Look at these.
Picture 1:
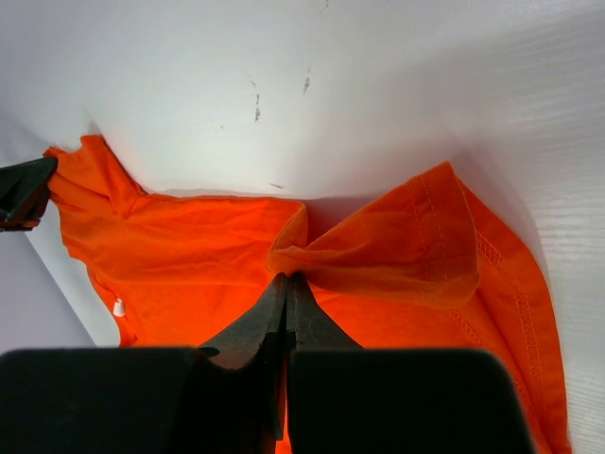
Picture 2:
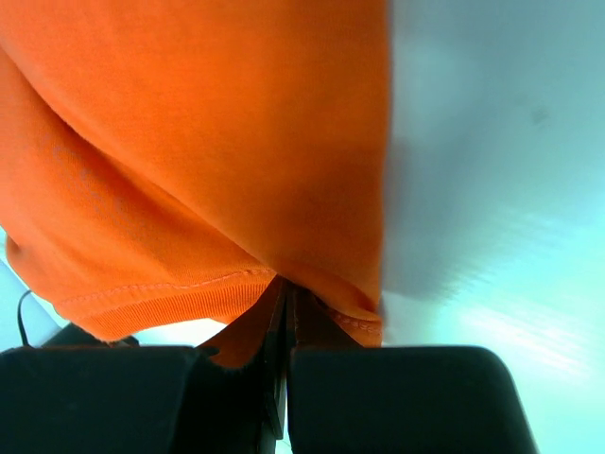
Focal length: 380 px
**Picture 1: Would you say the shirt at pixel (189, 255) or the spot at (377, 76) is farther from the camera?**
shirt at pixel (189, 255)

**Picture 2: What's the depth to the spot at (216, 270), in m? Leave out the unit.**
0.141

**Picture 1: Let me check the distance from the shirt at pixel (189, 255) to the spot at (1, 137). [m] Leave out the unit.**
0.414

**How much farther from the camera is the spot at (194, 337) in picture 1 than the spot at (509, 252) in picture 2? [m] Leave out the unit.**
0.333

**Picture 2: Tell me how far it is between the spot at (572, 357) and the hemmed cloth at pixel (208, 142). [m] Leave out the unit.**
0.124

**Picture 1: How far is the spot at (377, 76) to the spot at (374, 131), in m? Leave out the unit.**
0.030

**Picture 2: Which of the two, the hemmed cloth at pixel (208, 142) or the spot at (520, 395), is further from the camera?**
spot at (520, 395)

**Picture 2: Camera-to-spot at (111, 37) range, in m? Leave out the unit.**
0.103

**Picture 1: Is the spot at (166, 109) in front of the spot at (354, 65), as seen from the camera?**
No

